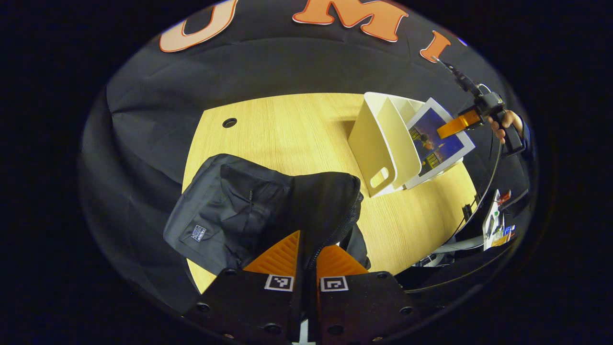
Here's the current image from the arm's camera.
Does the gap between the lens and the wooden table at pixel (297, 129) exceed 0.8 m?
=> no
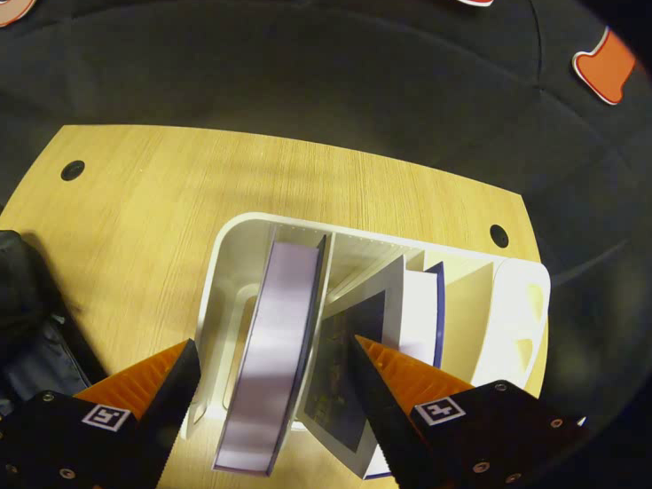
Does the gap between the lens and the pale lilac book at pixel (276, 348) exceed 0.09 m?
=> yes
